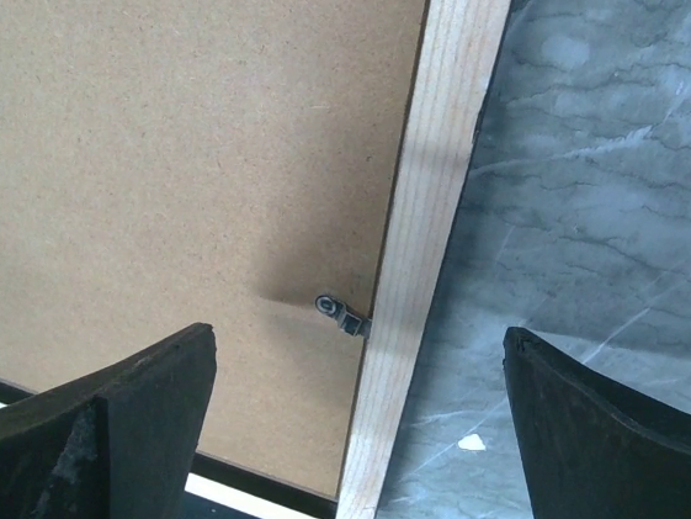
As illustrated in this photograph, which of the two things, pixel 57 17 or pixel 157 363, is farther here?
pixel 57 17

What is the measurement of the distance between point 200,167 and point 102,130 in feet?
0.106

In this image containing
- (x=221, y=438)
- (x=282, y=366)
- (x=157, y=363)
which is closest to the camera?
(x=157, y=363)

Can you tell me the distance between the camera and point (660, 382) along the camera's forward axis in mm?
150

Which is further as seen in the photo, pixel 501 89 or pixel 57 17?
pixel 57 17

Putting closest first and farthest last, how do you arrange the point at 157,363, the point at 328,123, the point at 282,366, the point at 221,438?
1. the point at 157,363
2. the point at 328,123
3. the point at 282,366
4. the point at 221,438

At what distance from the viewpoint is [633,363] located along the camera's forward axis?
15.0 cm

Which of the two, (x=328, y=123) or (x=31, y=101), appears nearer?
(x=328, y=123)

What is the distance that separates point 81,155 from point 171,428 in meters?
0.096

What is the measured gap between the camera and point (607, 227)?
13.2cm

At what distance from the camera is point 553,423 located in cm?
10.3

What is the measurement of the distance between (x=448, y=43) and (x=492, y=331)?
0.085m

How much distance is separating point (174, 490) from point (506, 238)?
103mm

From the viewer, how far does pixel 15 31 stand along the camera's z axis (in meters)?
0.155

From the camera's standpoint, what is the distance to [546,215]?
0.136 metres

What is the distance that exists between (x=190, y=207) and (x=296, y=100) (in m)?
0.052

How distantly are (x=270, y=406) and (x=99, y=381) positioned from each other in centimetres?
11.2

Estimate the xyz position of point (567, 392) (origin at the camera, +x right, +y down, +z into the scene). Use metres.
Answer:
(0.041, 0.024, 0.096)

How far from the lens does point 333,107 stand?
0.137m

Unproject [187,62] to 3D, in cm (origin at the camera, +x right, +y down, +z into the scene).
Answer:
(-4.1, -5.2, 14.3)

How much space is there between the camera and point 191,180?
0.162m

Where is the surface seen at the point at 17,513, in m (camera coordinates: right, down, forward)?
(-0.042, 0.033, 0.070)

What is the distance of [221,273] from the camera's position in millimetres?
178
